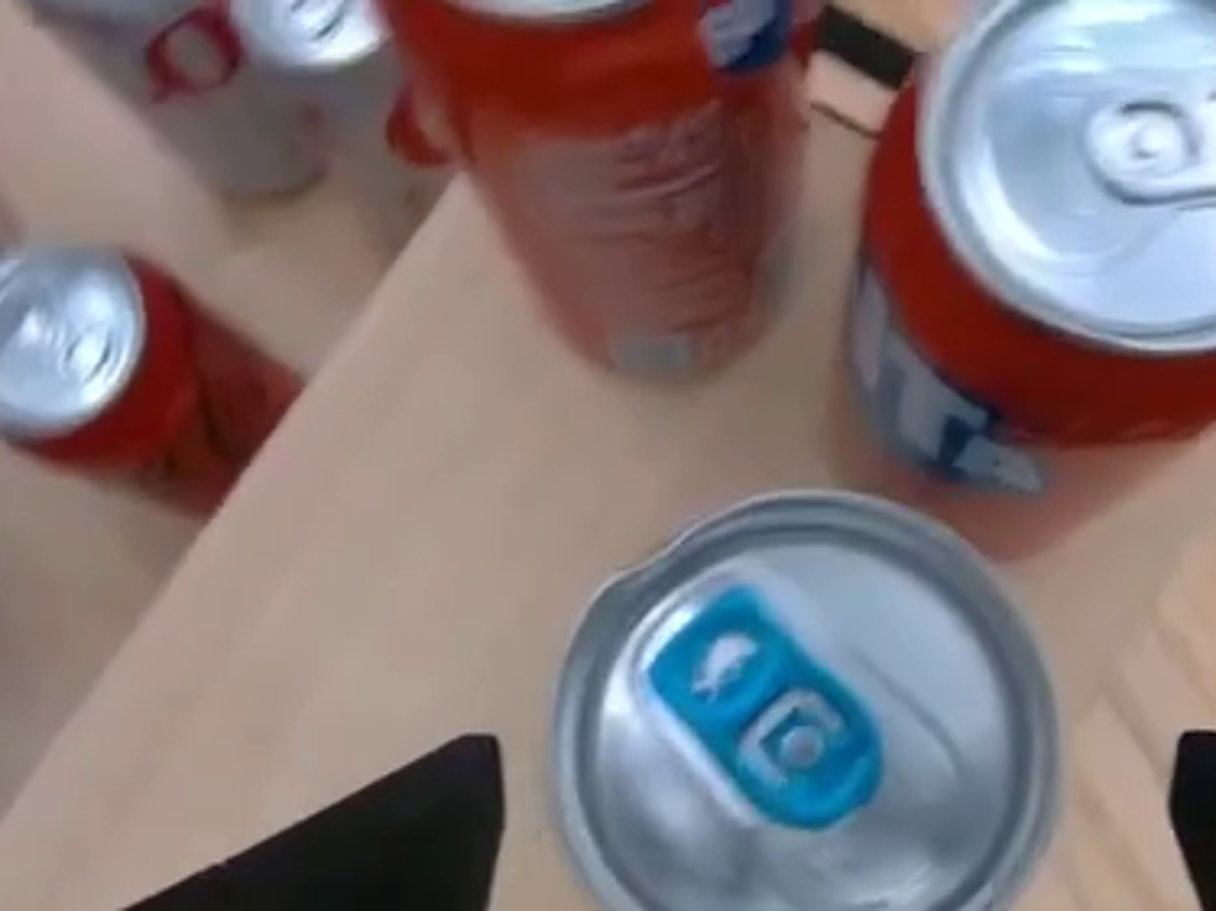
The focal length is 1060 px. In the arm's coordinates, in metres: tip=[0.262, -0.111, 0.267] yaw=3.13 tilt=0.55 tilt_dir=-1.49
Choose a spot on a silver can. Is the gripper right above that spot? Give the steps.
Silver can: pixel (364, 108)
Where the gripper would land: (820, 781)
Gap right in the picture ≈ -0.130 m
Gap up in the picture ≈ 0.191 m
Picture right, in the arm's axes = (cos(yaw), sin(yaw)) = (cos(3.13), sin(3.13)) = (-1.000, 0.012)
Picture up, in the arm's axes = (-sin(yaw), cos(yaw)) = (-0.012, -1.000)
Move = gap right × picture right + gap up × picture up = -0.130 × (-1.000, 0.012) + 0.191 × (-0.012, -1.000) = (0.128, -0.193) m
Target = tip + move = (0.262, -0.111) + (0.128, -0.193) = (0.390, -0.304) m
Length of the move = √(0.128² + (-0.193)²) = 0.232 m
Lined up (within 0.02 m)? 0.232 ≥ 0.02, so no
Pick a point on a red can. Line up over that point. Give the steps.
Red can: pixel (105, 374)
Where the gripper would land: (820, 781)
Gap right in the picture ≈ -0.190 m
Gap up in the picture ≈ 0.106 m
Picture right, in the arm's axes = (cos(yaw), sin(yaw)) = (cos(3.13), sin(3.13)) = (-1.000, 0.012)
Picture up, in the arm's axes = (-sin(yaw), cos(yaw)) = (-0.012, -1.000)
Move = gap right × picture right + gap up × picture up = -0.190 × (-1.000, 0.012) + 0.106 × (-0.012, -1.000) = (0.189, -0.108) m
Target = tip + move = (0.262, -0.111) + (0.189, -0.108) = (0.451, -0.219) m
Length of the move = √(0.189² + (-0.108)²) = 0.218 m
Lined up before the move (within 0.02 m)? 0.218 ≥ 0.02, so no
